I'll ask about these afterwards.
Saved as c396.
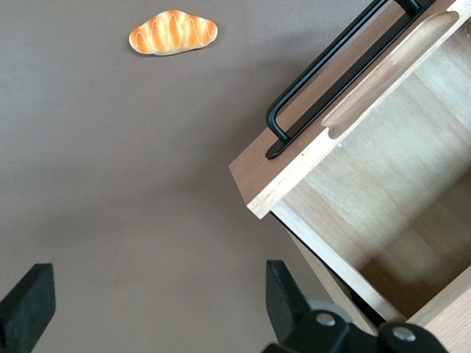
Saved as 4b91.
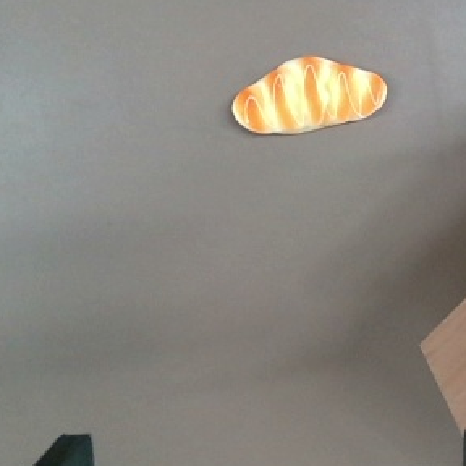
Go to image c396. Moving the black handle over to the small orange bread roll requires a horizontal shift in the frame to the left.
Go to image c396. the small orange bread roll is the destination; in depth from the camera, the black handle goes farther
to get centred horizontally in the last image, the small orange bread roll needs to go left.
